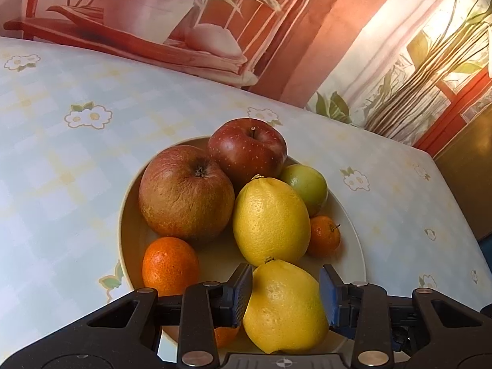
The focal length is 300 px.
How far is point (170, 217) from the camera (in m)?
0.167
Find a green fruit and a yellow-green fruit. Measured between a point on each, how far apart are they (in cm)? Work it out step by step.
Green fruit: pixel (307, 181), depth ~ 23.9 cm
Yellow-green fruit: pixel (271, 224), depth ~ 18.5 cm
Offset in the image plane ~ 4.0 cm
Depth offset = 23.9 - 18.5 = 5.4 cm
Straight-line distance = sqrt(offset in the image plane**2 + depth offset**2) = sqrt(4.0**2 + 5.4**2) = 6.7 cm
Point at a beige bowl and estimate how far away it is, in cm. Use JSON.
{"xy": [221, 257], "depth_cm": 21.1}
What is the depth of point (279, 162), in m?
0.224
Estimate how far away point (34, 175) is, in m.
0.167
